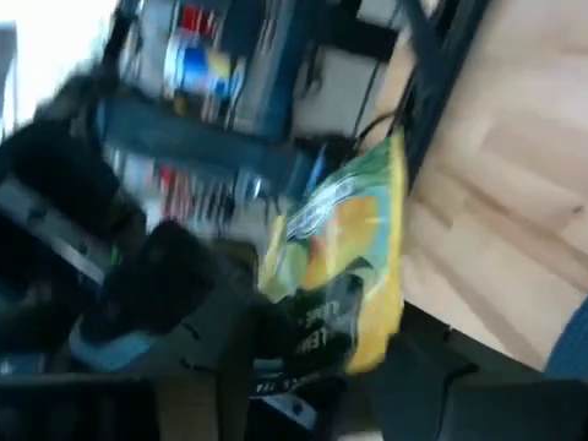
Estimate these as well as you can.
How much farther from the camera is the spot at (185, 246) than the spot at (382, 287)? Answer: The difference in camera distance, the spot at (185, 246) minus the spot at (382, 287), is 62mm.
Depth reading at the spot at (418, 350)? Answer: The distance between the lens and the spot at (418, 350) is 69mm.
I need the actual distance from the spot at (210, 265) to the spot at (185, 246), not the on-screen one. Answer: The distance from the spot at (210, 265) to the spot at (185, 246) is 13mm.
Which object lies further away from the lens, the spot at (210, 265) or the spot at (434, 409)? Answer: Between the spot at (210, 265) and the spot at (434, 409), the more distant from the lens is the spot at (210, 265).
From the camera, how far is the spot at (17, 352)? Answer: The spot at (17, 352) sits 184mm from the camera.
